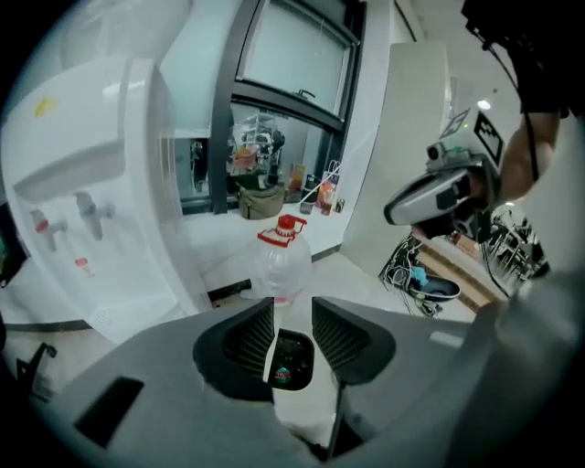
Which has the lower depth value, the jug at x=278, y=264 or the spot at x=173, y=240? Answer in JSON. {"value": "spot at x=173, y=240"}
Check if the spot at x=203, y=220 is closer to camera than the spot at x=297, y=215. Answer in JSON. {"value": true}
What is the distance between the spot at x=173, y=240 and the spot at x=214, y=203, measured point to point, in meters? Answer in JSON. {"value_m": 0.522}
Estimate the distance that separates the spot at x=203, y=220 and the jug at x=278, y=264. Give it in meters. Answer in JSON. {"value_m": 0.492}
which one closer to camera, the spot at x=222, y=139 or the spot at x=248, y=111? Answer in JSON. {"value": "spot at x=222, y=139"}
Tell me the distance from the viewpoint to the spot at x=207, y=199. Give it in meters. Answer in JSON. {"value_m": 0.750}
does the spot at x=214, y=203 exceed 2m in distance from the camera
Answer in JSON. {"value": false}
